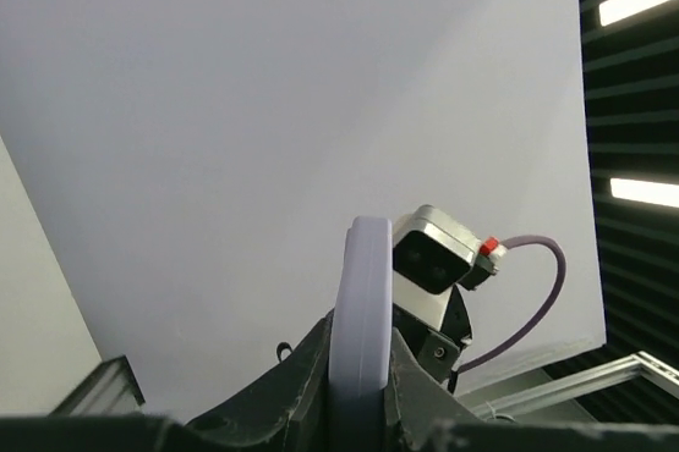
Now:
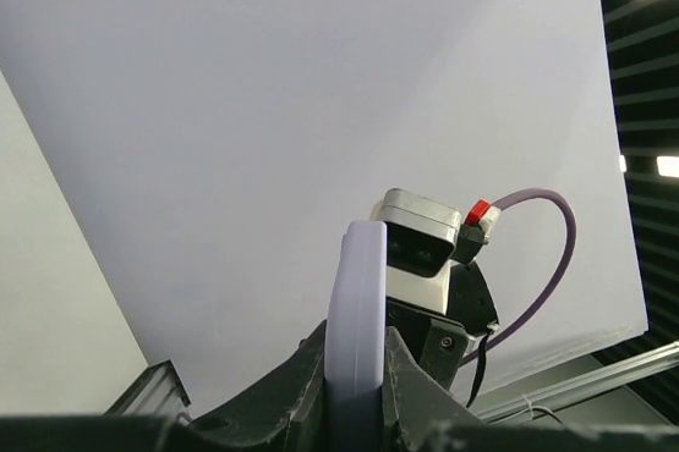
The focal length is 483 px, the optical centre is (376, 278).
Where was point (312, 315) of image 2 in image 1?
[280, 316]
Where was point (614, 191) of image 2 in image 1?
[581, 211]
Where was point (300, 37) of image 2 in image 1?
[283, 31]
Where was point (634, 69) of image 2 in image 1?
[594, 93]
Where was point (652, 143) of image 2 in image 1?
[609, 165]
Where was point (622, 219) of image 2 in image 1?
[588, 239]
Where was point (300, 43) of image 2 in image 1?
[283, 37]
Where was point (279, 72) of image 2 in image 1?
[260, 65]
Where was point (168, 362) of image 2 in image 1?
[122, 358]
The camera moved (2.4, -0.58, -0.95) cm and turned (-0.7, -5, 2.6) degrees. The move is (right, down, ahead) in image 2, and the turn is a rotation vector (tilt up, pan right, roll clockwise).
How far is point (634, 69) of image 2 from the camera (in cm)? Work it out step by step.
Same point in image 1: (594, 93)
Lens distortion: small
Corrected for the turn = (594, 93) rotated by (0.7, 5, -2.6) degrees = (639, 67)
Disparity in x = 639 - 634 = 5 px, too small to triangulate
Depth by eye: about 256.1 cm
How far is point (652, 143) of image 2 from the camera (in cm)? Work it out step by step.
Same point in image 1: (609, 165)
Lens distortion: small
Corrected for the turn = (609, 165) rotated by (0.7, 5, -2.6) degrees = (658, 141)
Disparity in x = 658 - 652 = 6 px, too small to triangulate
Depth by eye: about 280.1 cm
